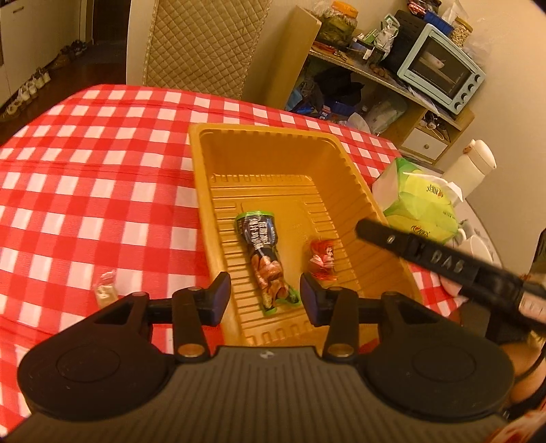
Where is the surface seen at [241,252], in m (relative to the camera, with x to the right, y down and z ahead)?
(-0.028, 0.041, 0.280)

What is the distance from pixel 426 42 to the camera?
685 millimetres

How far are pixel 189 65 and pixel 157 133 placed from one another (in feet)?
2.33

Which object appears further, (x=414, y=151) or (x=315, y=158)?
(x=414, y=151)

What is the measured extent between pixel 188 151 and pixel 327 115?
848 mm

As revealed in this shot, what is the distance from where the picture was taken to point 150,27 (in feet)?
2.24

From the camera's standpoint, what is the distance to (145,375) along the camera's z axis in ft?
0.15

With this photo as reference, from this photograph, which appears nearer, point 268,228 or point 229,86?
point 268,228

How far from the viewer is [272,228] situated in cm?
28.5

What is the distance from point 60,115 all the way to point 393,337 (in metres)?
0.51

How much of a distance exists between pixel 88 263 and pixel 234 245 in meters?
0.17

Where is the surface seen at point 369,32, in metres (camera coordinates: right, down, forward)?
(0.488, -0.875, 0.910)

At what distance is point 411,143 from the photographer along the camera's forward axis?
1030 mm

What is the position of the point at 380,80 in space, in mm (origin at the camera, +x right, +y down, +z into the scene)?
(421, -500, 781)

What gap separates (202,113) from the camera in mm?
398

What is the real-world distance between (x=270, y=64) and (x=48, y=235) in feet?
3.85

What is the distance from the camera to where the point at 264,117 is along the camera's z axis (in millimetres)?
448

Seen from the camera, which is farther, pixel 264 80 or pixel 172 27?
pixel 264 80

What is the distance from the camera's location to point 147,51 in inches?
29.80

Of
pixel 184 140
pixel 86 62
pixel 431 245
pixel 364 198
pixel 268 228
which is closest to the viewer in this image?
pixel 431 245

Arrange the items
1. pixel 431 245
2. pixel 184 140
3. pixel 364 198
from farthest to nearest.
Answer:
pixel 184 140, pixel 364 198, pixel 431 245

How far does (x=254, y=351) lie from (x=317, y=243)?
24.6cm

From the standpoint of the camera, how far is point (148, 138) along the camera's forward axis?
1.092 ft
